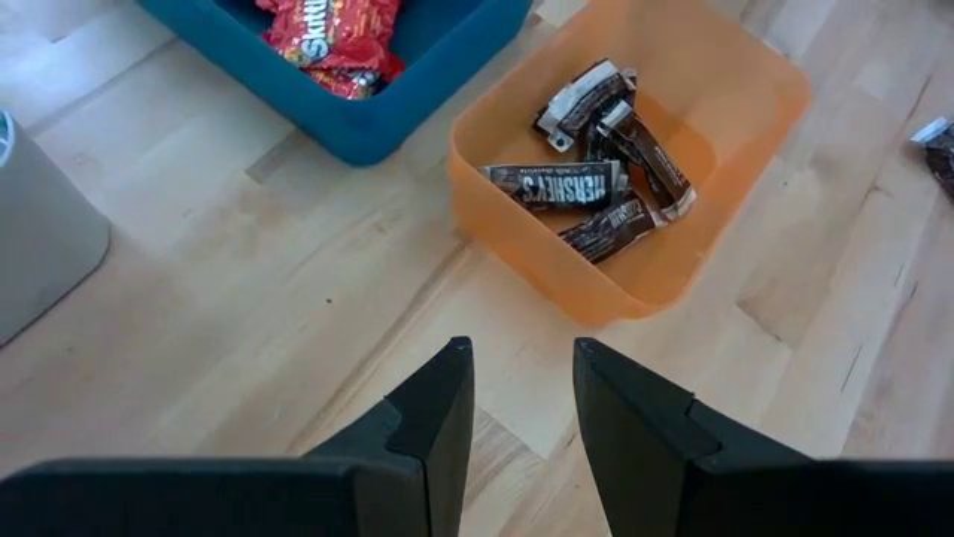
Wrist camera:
From the fingertips, how far forward (along the gripper axis) is the orange bin at 723,96?
(A) 388mm (B) 660mm (C) 228mm (D) 1122mm

C

gripper to the orange bin at 723,96: go left or go right?
(A) right (B) left

A

My fingers vs the blue bin at 452,32: how far apart, left to right?
(A) left by 25mm (B) right by 25mm

A

Distance the end effector must still advance to draw even with the blue bin at 452,32?
(A) 163mm (B) 36mm (C) 77mm

A

